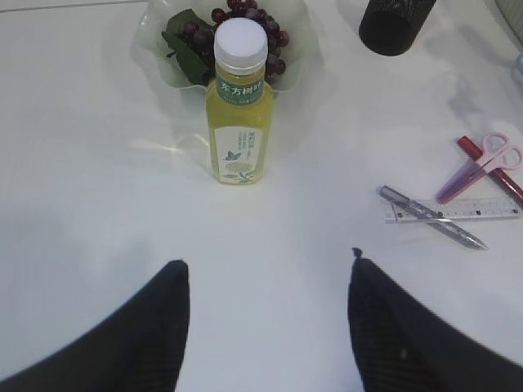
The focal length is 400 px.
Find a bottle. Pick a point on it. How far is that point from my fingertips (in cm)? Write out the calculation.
Where the fingertips would meet: at (269, 288), depth ≈ 12.0 cm
Bottle: at (239, 101), depth ≈ 33.6 cm
Forward = object depth − fingertip depth = 33.6 − 12.0 = 21.6 cm
Right of the fingertips ≈ -2.2 cm
Down from the fingertips ≈ -9.9 cm
Total distance = √(forward² + right² + down²) = √(21.6² + (-2.2)² + (-9.9)²) = 23.9 cm
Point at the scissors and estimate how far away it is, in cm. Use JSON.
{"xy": [472, 171], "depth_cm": 48.8}
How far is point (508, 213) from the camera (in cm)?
48.0
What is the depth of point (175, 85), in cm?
47.0
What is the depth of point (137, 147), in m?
0.483
